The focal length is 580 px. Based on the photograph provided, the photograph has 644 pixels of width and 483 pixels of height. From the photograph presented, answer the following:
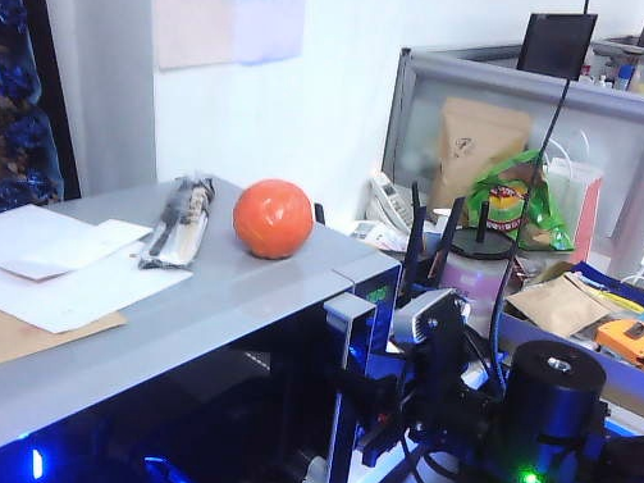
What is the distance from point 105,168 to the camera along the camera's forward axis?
3.050 feet

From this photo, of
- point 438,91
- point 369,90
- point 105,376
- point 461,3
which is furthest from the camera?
point 461,3

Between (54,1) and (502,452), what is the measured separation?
0.825 m

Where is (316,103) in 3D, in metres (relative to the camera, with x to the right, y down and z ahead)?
(-0.009, -0.250, 1.060)

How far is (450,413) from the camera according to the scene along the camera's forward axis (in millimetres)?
446

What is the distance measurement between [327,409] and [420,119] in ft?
3.279

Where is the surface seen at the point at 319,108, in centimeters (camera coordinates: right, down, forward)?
(-0.5, -24.3, 107.1)

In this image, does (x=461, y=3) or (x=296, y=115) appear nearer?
(x=296, y=115)

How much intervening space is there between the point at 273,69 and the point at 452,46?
80.0cm

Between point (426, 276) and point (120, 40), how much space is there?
0.604 m

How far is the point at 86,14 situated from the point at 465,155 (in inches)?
29.68

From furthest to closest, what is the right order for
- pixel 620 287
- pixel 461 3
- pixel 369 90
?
pixel 461 3 → pixel 369 90 → pixel 620 287

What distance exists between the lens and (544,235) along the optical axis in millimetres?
1098

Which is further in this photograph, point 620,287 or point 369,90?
point 369,90

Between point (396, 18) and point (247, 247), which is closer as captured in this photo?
point (247, 247)

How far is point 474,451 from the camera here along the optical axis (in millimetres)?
438

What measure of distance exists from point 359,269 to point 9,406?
321mm

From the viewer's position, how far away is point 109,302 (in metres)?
0.455

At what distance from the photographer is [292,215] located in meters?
0.530

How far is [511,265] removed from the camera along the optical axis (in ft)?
3.328

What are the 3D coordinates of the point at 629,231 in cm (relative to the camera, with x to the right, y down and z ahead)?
(60.1, -2.0, 115.4)

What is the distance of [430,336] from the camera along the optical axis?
1.458 feet

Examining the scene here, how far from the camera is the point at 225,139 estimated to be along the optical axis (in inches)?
36.18
